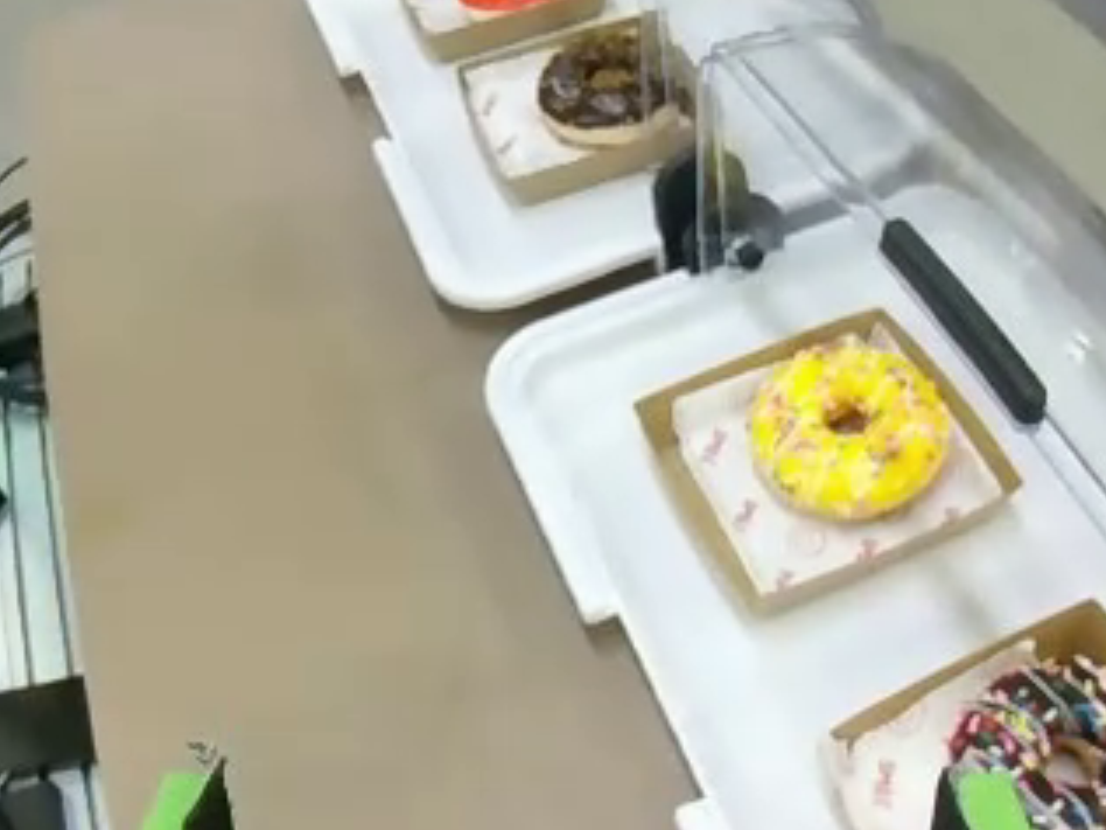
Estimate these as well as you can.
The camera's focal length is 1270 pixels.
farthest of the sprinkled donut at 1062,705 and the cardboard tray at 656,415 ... cardboard tray
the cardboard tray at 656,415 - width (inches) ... 5.8
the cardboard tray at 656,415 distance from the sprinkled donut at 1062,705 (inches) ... 9.5
